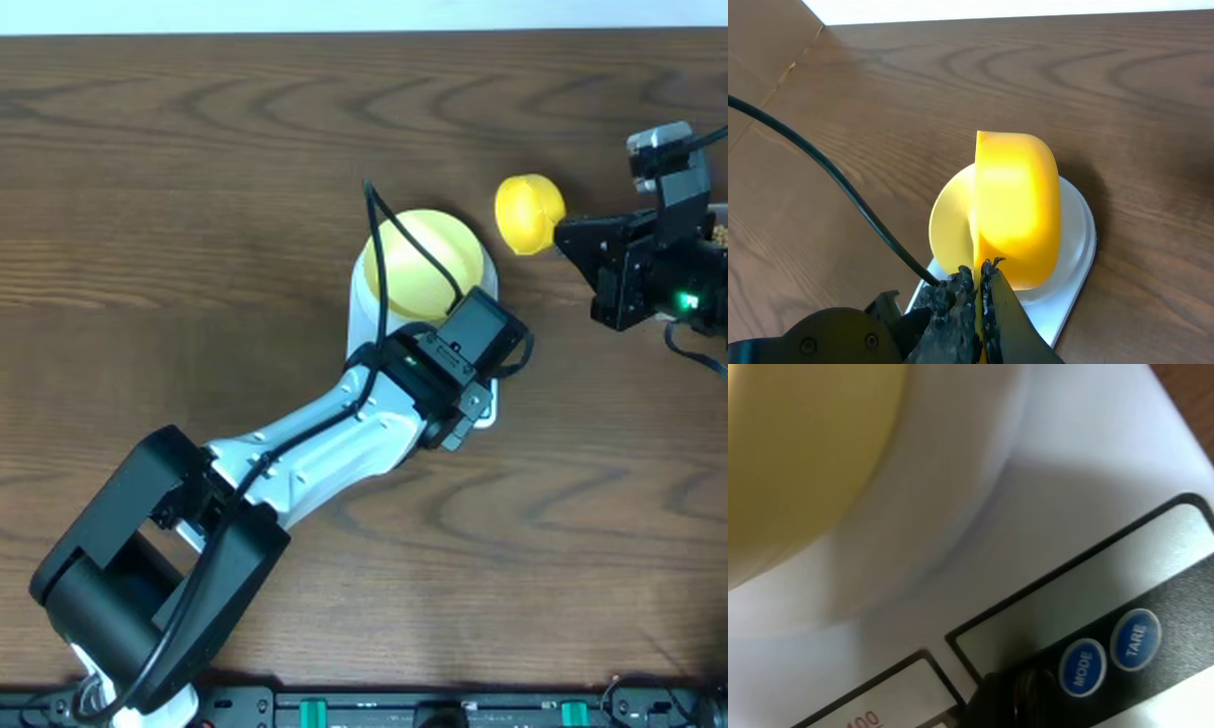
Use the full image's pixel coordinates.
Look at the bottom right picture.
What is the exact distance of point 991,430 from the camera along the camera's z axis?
0.277 feet

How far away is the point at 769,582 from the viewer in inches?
3.88

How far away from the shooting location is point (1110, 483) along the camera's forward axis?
0.082 m

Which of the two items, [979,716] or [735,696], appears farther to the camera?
[735,696]

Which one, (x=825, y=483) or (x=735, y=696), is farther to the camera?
(x=735, y=696)

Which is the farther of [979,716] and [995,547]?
[995,547]

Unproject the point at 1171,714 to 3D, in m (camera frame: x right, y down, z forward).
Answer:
(0.047, 0.040, 0.086)

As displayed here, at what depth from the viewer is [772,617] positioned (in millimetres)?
101

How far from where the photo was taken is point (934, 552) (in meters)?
0.091

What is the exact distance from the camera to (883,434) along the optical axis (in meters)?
0.086

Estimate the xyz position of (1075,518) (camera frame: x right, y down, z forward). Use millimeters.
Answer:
(23, -6, 84)

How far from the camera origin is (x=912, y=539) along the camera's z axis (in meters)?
0.091

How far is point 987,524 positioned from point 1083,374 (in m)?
0.038

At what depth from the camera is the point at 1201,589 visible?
0.080 m

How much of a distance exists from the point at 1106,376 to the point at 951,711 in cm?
8.6

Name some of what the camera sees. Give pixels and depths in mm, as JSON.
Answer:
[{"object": "white scale", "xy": [1111, 485], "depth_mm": 82}, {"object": "tare button", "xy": [1136, 639], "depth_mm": 85}, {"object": "mode button", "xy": [1077, 668], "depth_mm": 89}]

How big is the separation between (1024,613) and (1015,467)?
0.034 meters
